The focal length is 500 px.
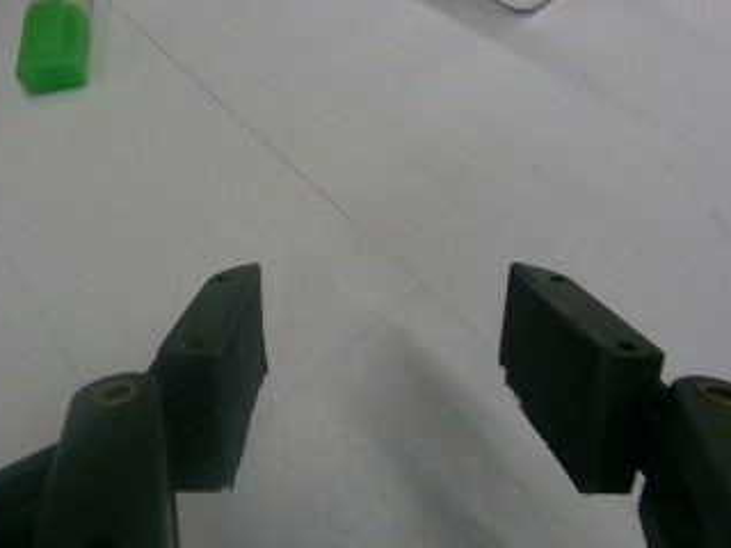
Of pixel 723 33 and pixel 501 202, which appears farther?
pixel 723 33

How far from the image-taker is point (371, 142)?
182mm

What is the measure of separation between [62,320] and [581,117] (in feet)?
0.627

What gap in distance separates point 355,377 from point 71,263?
99 millimetres

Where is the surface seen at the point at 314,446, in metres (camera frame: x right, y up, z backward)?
(-0.013, -0.044, -0.127)

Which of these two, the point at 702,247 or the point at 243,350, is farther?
the point at 702,247

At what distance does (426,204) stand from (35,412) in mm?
132

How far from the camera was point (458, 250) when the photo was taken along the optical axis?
0.519 ft

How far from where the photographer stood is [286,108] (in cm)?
19.1

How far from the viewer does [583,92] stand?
195 millimetres

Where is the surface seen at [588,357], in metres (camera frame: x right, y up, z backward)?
(0.032, -0.012, -0.074)

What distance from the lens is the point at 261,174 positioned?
6.84 inches

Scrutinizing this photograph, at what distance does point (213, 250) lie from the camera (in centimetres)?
15.8

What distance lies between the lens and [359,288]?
15.1 cm

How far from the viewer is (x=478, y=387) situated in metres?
0.136

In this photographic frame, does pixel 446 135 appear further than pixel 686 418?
Yes

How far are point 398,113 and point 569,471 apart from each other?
0.145 m

